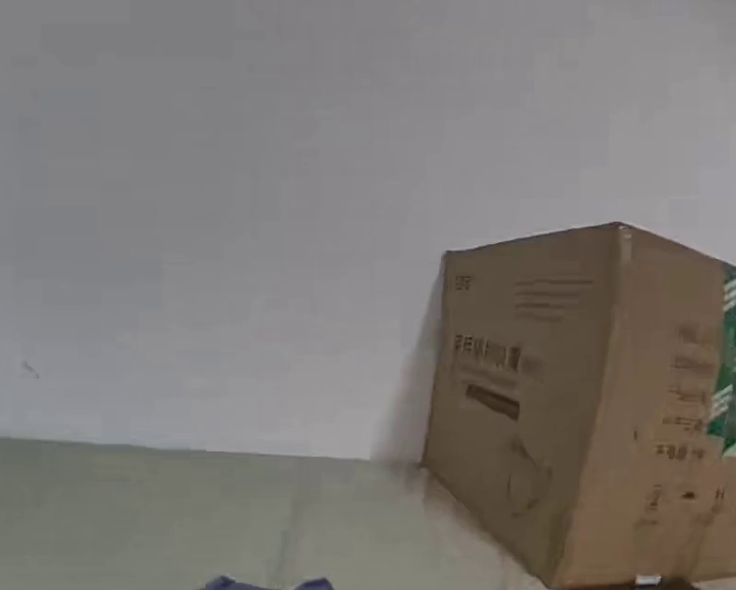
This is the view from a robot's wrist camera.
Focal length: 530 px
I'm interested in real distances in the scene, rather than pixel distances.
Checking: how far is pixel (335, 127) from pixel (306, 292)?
roughly 38.3cm

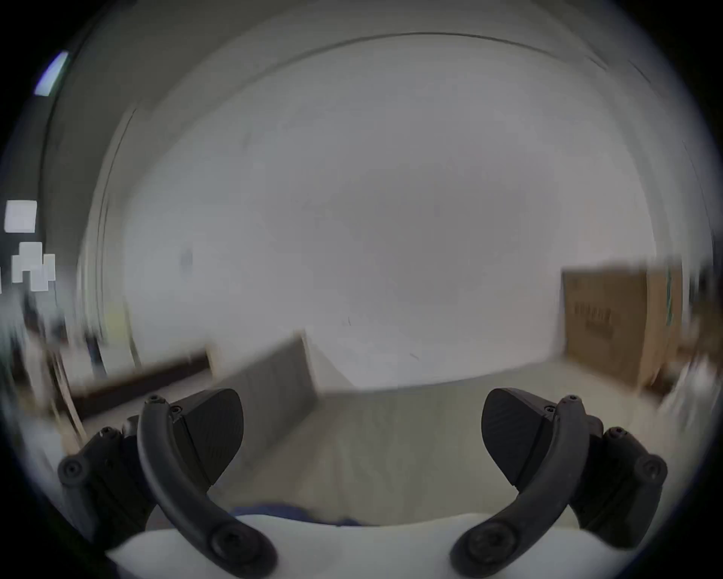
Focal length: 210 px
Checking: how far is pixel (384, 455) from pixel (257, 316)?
roughly 106.9cm

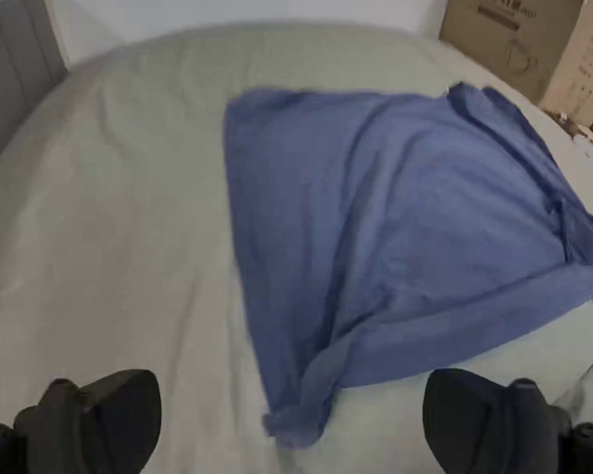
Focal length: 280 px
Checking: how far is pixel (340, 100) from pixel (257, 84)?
roughly 15.1cm

